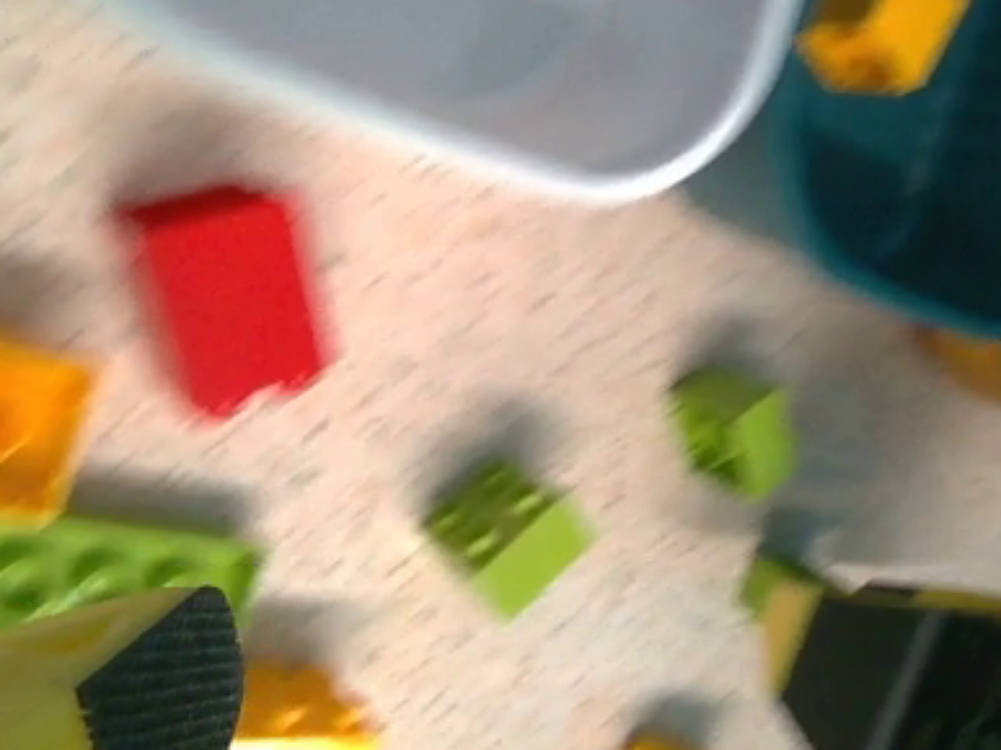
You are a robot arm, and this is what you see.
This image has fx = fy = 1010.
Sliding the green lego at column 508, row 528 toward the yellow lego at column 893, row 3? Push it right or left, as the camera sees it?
right
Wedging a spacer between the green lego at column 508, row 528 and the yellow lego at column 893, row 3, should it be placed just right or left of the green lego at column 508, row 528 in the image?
right
